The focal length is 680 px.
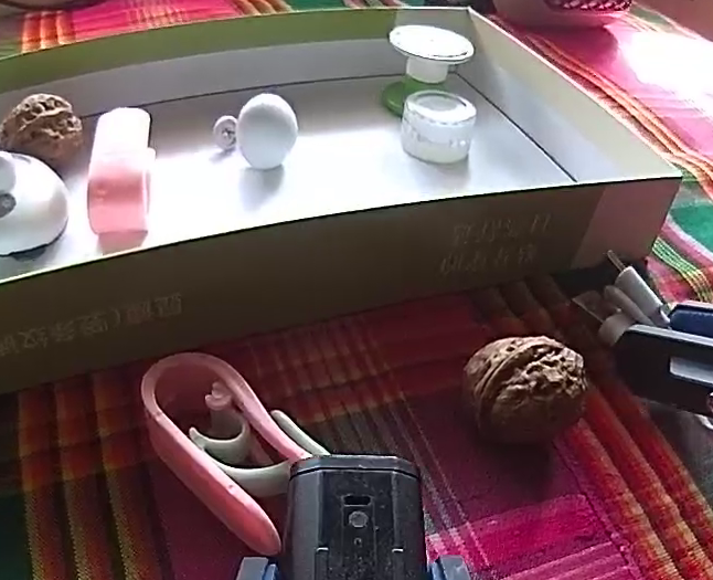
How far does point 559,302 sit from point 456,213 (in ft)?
0.165

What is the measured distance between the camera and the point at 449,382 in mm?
175

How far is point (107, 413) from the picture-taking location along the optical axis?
157 millimetres

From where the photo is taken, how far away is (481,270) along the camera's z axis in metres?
0.196

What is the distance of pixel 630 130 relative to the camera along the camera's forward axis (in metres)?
0.223

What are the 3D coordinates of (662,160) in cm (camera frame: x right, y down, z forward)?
(10.2, -4.6, 21.0)

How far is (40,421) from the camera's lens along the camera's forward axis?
153mm

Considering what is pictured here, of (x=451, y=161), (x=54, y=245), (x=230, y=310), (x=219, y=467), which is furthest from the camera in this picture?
(x=451, y=161)

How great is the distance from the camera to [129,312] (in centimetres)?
15.6

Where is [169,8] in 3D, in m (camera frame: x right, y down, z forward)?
(-0.111, -0.174, 0.379)

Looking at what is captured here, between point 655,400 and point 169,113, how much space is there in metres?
0.211

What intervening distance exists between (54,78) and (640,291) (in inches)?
8.94

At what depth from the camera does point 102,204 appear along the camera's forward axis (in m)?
0.192

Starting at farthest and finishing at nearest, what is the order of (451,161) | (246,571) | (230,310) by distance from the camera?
(451,161) → (230,310) → (246,571)

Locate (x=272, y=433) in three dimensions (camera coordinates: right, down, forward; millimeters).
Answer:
(-17, 29, 137)

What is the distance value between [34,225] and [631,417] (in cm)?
18.2

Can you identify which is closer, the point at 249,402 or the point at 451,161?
the point at 249,402

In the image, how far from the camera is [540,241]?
0.198 metres

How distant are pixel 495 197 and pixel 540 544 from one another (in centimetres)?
8.9

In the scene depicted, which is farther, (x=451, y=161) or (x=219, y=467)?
(x=451, y=161)

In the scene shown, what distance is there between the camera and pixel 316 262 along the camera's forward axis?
0.558ft

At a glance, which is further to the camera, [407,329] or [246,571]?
[407,329]

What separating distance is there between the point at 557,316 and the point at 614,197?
41 mm
